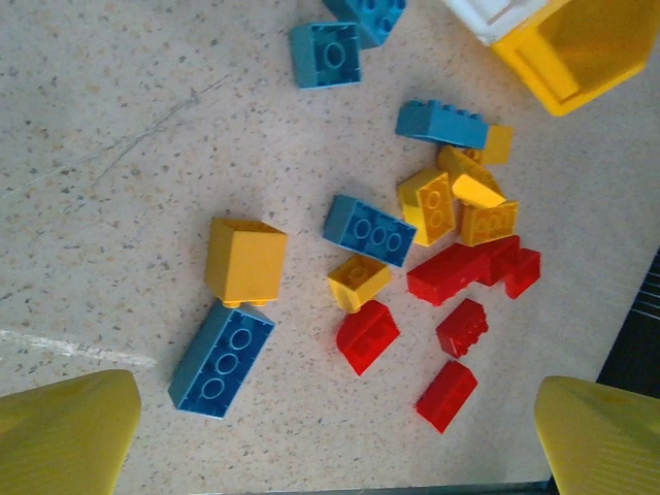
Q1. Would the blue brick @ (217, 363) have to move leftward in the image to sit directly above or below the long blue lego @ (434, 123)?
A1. no

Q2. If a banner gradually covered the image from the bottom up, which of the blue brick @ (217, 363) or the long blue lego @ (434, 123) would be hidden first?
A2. the blue brick

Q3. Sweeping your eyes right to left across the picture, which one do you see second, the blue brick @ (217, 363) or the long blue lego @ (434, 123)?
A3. the blue brick

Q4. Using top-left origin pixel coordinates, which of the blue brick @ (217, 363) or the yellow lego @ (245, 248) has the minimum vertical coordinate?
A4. the yellow lego

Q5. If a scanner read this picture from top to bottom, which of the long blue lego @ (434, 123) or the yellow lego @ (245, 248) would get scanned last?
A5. the yellow lego

